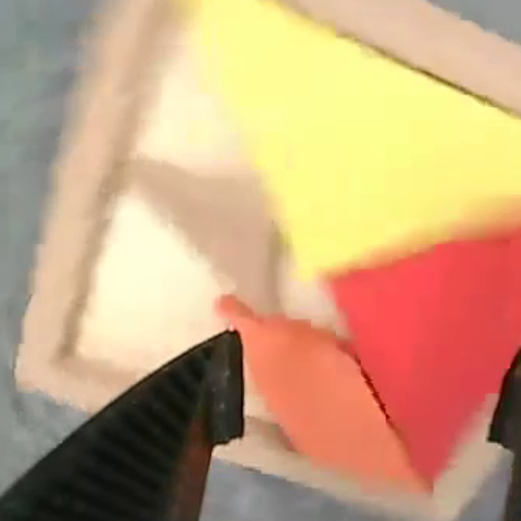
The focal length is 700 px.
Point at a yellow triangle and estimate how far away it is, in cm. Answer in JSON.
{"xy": [381, 159], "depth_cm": 14.2}
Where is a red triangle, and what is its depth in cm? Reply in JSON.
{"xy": [439, 318], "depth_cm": 15.7}
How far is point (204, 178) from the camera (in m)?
0.155
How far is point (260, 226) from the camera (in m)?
0.159
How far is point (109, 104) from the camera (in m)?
0.147
